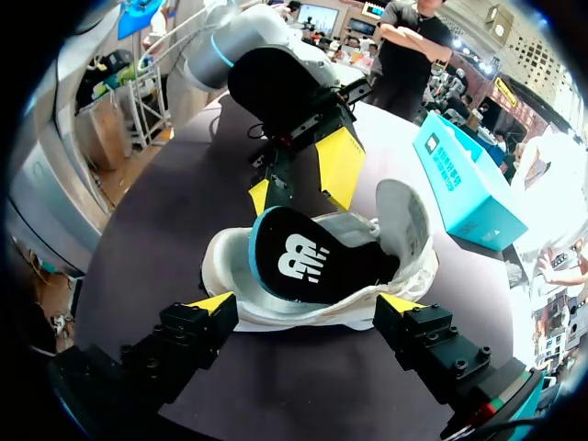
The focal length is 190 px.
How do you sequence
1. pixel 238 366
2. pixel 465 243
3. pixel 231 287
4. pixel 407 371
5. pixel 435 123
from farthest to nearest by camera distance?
pixel 435 123, pixel 465 243, pixel 407 371, pixel 238 366, pixel 231 287

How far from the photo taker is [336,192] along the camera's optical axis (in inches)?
4.11

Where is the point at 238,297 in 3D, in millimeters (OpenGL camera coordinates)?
(-45, -47, -117)

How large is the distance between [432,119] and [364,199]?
1.285 feet

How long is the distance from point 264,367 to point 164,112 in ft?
7.555

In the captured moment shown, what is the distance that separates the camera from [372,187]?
35.5cm

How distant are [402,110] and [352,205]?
116.1 centimetres

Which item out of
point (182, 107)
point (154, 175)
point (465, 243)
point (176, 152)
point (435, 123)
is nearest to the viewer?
point (154, 175)

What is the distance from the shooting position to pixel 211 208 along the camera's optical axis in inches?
10.22

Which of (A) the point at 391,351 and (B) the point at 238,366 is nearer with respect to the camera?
(B) the point at 238,366

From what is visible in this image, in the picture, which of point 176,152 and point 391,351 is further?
point 176,152

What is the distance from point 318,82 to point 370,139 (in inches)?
15.43

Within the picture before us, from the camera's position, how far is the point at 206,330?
0.066 meters

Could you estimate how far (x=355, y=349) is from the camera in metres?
0.196

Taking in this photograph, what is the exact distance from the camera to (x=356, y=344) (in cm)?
20.0

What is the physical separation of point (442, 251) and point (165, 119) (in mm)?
2370

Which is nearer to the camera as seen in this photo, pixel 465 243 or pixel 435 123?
pixel 465 243

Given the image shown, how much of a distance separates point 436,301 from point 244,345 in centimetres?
29.4

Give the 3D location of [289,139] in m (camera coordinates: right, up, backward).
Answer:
(-0.015, 0.078, -0.162)

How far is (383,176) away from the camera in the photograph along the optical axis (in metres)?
0.384

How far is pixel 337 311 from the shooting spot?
12.8 cm

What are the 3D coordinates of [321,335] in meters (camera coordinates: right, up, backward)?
(0.017, -0.128, -0.200)

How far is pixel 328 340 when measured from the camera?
0.650 ft
